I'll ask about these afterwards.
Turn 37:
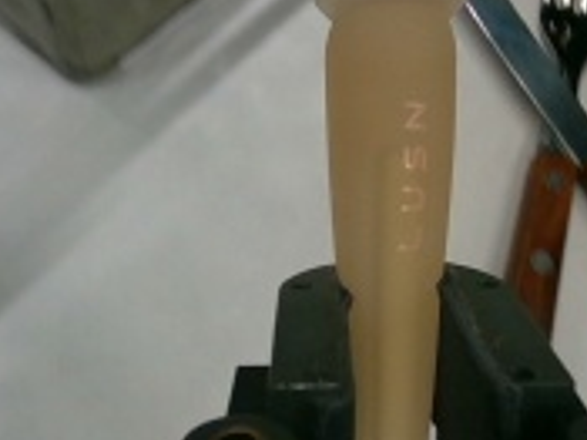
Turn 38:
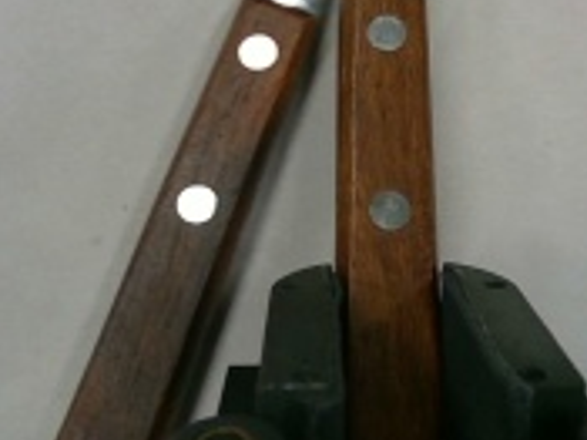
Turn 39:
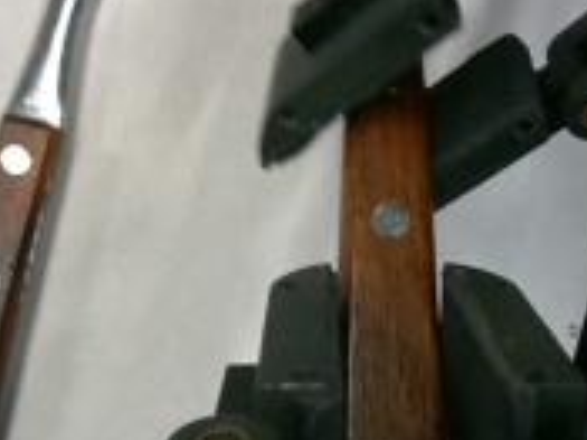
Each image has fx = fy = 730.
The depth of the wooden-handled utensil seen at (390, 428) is 3.3 inches.
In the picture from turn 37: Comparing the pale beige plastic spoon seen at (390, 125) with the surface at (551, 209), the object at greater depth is the surface at (551, 209).
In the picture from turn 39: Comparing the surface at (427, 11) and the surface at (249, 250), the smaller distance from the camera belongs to the surface at (427, 11).
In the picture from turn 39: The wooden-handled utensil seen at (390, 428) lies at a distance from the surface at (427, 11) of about 2.3 inches.
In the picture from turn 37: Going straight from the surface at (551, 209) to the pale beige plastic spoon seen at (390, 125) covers 5.2 inches.
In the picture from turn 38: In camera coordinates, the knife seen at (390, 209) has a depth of 3.7 inches.
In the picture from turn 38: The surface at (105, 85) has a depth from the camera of 5.1 inches.
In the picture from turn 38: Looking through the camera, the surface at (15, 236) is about 4.9 inches away.
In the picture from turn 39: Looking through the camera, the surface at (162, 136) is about 6.9 inches away.
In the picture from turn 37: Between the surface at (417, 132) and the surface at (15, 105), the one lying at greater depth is the surface at (15, 105).
